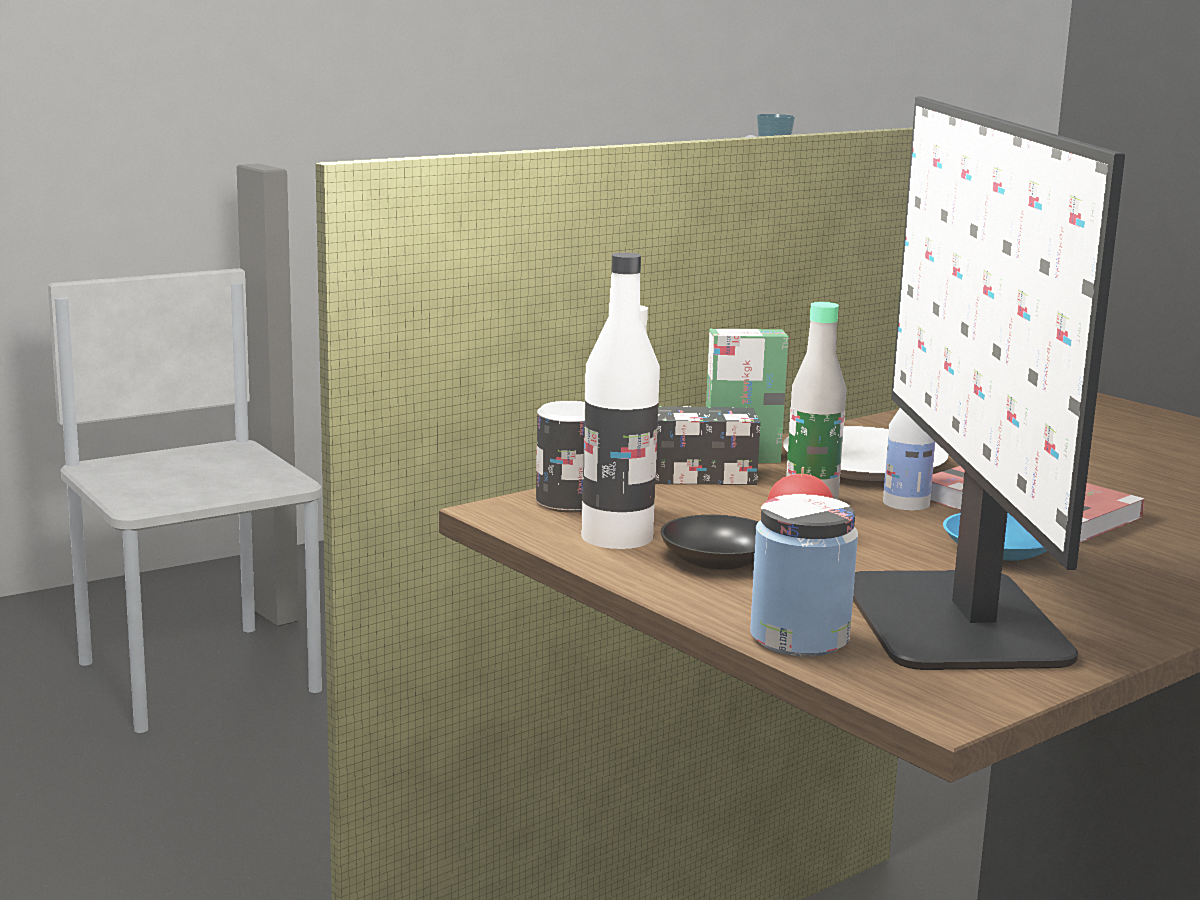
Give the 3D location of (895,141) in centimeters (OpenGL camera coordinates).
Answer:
(44.6, 46.6, -246.8)

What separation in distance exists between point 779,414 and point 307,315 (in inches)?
96.90

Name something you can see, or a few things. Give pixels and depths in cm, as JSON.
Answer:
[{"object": "bottle", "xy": [908, 465], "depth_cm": 183.2}, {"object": "can", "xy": [560, 456], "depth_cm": 178.5}]

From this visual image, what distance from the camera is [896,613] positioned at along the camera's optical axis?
1.52 meters

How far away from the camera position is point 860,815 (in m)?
2.82

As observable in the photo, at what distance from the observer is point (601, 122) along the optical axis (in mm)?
4569

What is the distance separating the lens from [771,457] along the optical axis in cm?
200.4

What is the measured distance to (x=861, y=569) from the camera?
165.9cm

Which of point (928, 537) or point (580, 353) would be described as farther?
point (580, 353)

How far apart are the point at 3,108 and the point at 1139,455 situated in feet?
8.88

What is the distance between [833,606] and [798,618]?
0.107 ft

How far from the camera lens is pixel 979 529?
1478mm

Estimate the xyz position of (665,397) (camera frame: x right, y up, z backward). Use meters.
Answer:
(0.092, 0.073, -2.289)

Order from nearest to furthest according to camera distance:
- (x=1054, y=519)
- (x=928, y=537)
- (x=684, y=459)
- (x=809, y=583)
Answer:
(x=1054, y=519), (x=809, y=583), (x=928, y=537), (x=684, y=459)

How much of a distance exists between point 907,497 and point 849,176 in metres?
0.74

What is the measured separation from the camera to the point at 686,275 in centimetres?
225.9

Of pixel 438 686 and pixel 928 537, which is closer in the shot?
pixel 928 537

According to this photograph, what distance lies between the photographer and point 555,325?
213.1 centimetres
